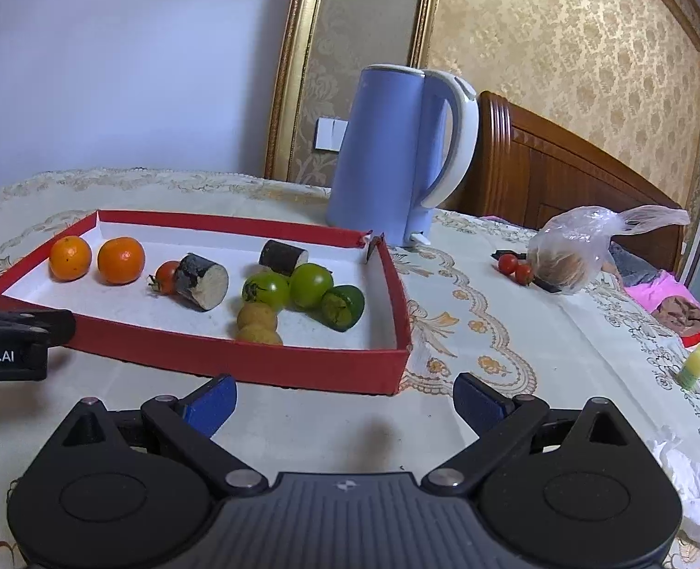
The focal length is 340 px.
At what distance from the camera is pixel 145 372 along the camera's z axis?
0.178 meters

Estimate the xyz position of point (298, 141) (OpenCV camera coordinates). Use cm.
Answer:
(-14.1, -39.6, 89.6)

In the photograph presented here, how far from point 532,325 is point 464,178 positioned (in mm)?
880

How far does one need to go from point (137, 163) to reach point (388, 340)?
40.33 inches

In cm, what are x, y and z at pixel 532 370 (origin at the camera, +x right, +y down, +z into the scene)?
(14.9, 6.9, 24.7)

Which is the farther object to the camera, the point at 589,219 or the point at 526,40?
the point at 526,40

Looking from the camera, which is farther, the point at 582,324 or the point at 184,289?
the point at 582,324

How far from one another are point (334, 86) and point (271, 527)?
0.993 m

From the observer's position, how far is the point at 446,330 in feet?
0.920

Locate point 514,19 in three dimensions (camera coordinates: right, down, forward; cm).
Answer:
(58.7, -94.9, 85.3)

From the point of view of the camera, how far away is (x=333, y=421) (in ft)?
0.583

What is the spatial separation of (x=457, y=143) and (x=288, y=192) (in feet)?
1.120

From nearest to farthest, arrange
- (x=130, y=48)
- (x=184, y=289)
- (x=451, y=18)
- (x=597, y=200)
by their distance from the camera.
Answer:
(x=184, y=289) < (x=130, y=48) < (x=451, y=18) < (x=597, y=200)

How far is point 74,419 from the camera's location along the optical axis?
0.209 feet

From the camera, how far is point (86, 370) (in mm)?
164

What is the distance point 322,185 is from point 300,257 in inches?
28.95

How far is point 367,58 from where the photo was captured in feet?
2.699

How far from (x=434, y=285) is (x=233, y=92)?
34.37 inches

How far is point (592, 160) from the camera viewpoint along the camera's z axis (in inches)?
43.52

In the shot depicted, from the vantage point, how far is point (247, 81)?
0.857 meters

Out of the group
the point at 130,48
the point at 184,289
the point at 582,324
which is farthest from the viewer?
the point at 130,48

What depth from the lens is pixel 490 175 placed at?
38.55 inches
